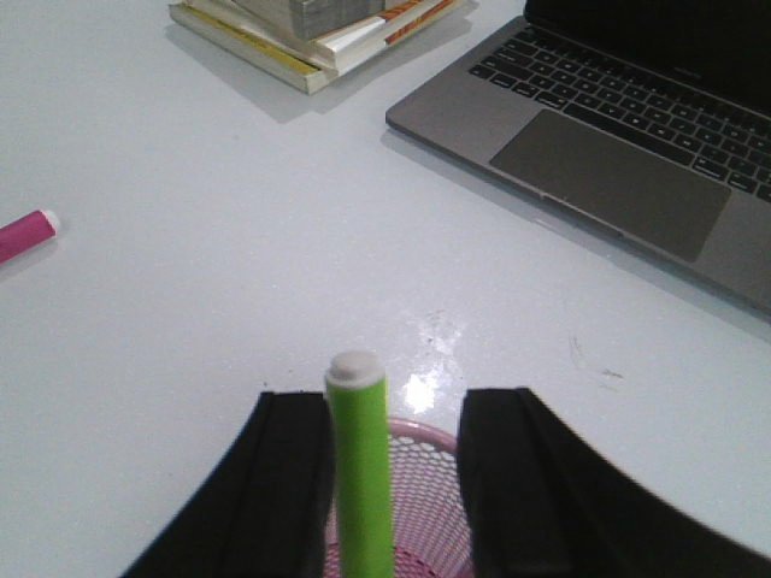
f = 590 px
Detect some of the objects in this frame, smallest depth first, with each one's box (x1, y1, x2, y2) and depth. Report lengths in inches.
- pink mesh cup: [324, 418, 473, 578]; 7.7 in
- book: [182, 0, 464, 76]; 16.6 in
- book: [169, 4, 337, 94]; 16.9 in
- gray laptop: [387, 0, 771, 312]; 17.1 in

